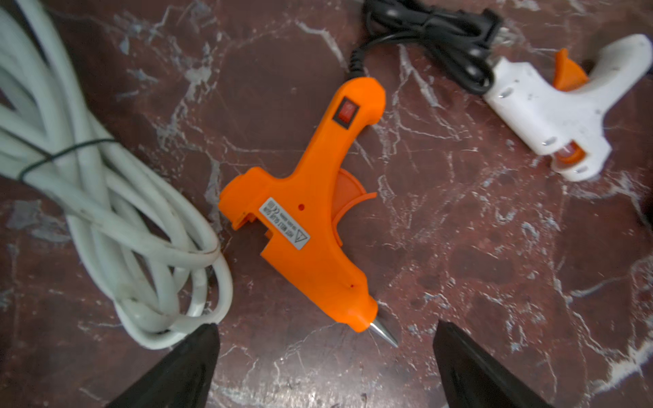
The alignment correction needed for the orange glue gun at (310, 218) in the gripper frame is 0.008 metres to the left and 0.027 metres up.
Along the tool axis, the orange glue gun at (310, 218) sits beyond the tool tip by 0.041 metres.
